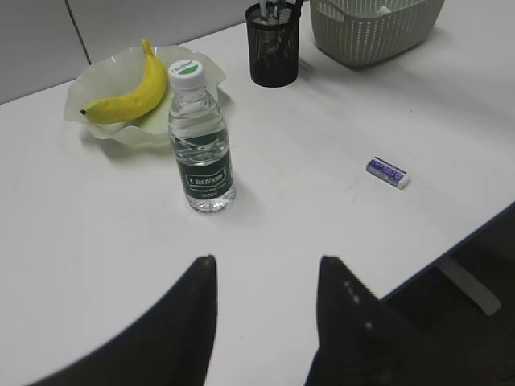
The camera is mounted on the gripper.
(1) Viewing this photo the right way up, on which side of the bottle at [197, 128] does the blue-and-white eraser at [378, 166] appear: left or right?
Solution: right
(2) Camera's-eye view: which sideways move, left or right, would risk hitting the bottle at [197, 128]?
Solution: left
(3) Would moving the gripper left in the camera's view bring it closer to the blue-and-white eraser at [378, 166]?
Solution: no
